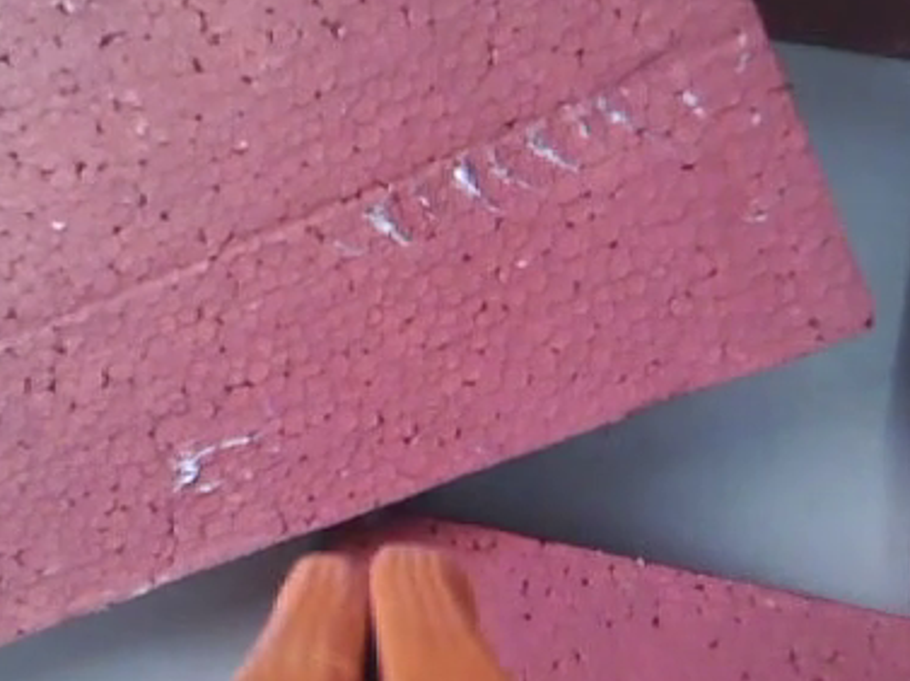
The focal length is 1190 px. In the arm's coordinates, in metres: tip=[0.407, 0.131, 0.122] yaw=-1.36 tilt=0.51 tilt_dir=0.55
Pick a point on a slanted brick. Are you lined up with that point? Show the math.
Slanted brick: at (189, 208)
Spot straight below the gripper: (461, 566)
Error right in the picture ≈ -0.042 m
Error up in the picture ≈ 0.058 m
Picture right, in the arm's axes = (cos(yaw), sin(yaw)) = (cos(-1.36), sin(-1.36)) = (0.209, -0.978)
Picture up, in the arm's axes = (-sin(yaw), cos(yaw)) = (0.978, 0.209)
Move = error right · picture right + error up · picture up = -0.042 · (0.209, -0.978) + 0.058 · (0.978, 0.209) = (0.048, 0.053) m
Target = tip + move = (0.407, 0.131) + (0.048, 0.053) = (0.455, 0.184) m
Length of the move = √(0.048² + 0.053²) = 0.072 m
Lined up (within 0.02 m)? 0.072 ≥ 0.02, so no
